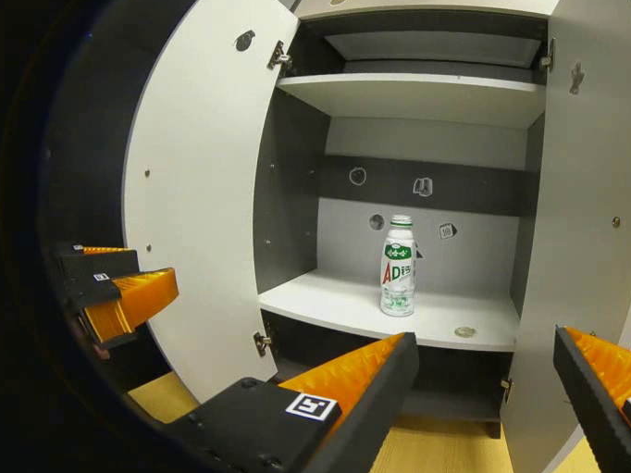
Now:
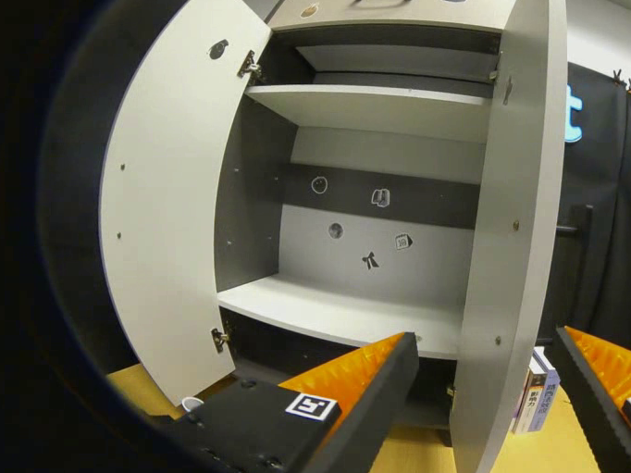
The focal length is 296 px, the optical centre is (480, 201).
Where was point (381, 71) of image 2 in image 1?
[415, 58]
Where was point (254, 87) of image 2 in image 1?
[286, 78]
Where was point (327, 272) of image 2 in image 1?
[369, 266]
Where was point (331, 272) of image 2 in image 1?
[374, 265]
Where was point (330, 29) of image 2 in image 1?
[363, 16]
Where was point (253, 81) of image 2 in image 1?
[283, 73]
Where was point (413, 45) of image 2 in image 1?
[452, 31]
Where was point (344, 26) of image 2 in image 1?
[379, 12]
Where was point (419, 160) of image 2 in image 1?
[461, 148]
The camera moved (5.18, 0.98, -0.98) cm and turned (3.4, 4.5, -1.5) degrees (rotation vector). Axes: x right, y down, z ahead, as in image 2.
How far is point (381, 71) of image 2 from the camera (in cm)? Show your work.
In image 1: (415, 58)
Lens distortion: too large to triangulate
Estimated depth ≈ 66.4 cm
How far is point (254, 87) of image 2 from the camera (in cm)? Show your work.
In image 1: (286, 78)
Lens distortion: too large to triangulate
Estimated depth ≈ 39.3 cm
